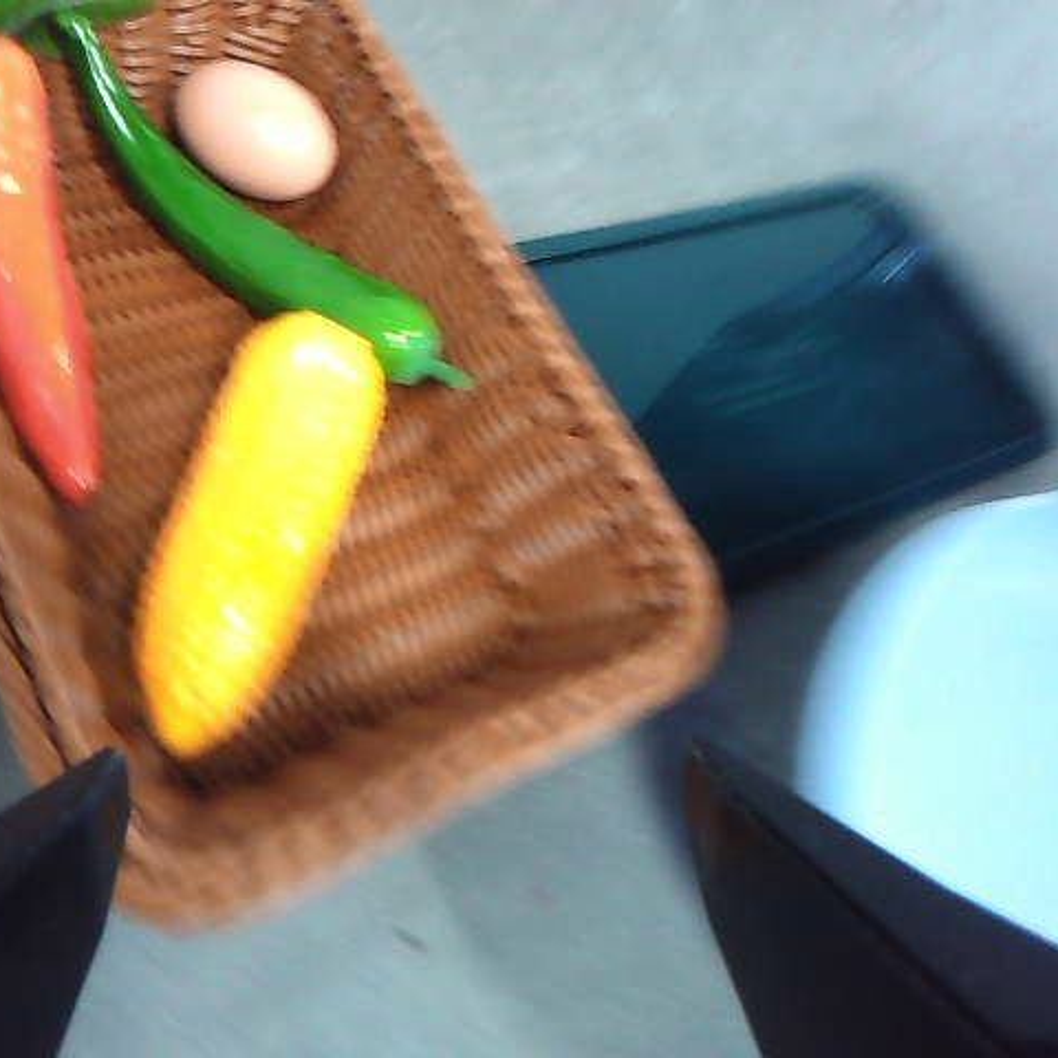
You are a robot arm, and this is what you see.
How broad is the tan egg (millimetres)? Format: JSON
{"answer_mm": 60}

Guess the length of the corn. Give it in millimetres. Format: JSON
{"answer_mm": 133}

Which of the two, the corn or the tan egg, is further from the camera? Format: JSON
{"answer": "tan egg"}

